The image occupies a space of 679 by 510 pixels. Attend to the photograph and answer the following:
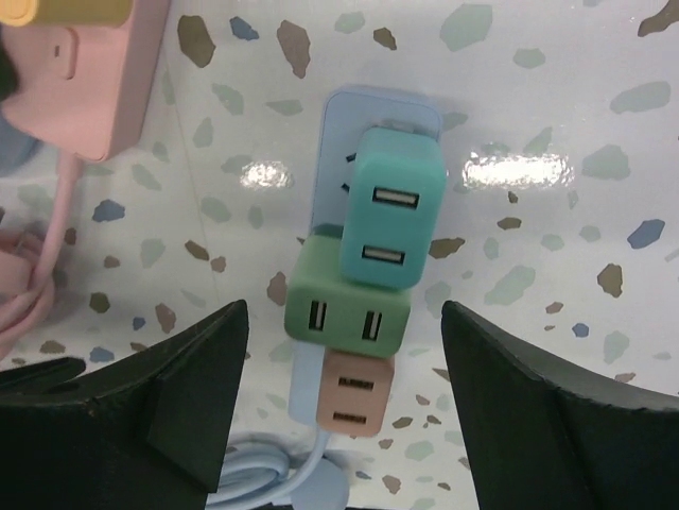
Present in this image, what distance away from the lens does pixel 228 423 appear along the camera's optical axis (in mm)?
126

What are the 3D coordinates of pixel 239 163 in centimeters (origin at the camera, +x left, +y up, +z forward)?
(4.9, 4.5, 19.0)

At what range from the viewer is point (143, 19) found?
147 mm

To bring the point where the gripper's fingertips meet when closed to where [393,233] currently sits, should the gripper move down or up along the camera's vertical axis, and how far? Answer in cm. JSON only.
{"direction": "up", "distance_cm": 2.6}

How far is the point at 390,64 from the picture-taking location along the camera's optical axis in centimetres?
16.4

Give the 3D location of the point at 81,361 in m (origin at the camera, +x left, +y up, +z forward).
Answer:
(0.121, -0.045, 0.187)

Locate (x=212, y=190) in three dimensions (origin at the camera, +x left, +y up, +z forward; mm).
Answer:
(64, 33, 197)

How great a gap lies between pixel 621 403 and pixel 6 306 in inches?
10.45

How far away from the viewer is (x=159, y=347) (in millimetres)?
100

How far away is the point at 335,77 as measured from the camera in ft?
0.551

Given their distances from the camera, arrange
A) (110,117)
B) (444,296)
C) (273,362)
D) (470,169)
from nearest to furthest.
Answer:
(110,117), (470,169), (444,296), (273,362)

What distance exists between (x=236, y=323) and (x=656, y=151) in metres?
0.178

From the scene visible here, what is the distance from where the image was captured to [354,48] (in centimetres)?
16.2

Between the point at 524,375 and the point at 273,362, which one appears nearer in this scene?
the point at 524,375

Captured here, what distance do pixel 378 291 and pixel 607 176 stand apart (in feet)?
0.393

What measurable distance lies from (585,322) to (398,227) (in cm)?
14.7

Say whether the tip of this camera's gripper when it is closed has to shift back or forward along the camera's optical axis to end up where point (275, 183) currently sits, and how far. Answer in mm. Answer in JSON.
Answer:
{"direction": "forward", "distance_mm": 43}

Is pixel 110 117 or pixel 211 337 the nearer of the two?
pixel 211 337

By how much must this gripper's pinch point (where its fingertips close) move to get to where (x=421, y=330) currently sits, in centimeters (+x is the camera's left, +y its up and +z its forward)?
(-4.1, -1.9, 7.5)

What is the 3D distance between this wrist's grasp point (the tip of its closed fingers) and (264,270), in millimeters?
80

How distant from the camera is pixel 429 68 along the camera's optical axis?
16.3 cm

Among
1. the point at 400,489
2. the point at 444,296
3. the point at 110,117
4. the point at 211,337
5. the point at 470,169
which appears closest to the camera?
the point at 211,337

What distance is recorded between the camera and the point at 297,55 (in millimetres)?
166

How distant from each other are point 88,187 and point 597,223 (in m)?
0.241

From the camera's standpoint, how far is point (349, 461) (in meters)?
0.282

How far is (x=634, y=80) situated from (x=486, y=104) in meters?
0.055

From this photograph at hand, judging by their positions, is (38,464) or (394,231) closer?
(38,464)
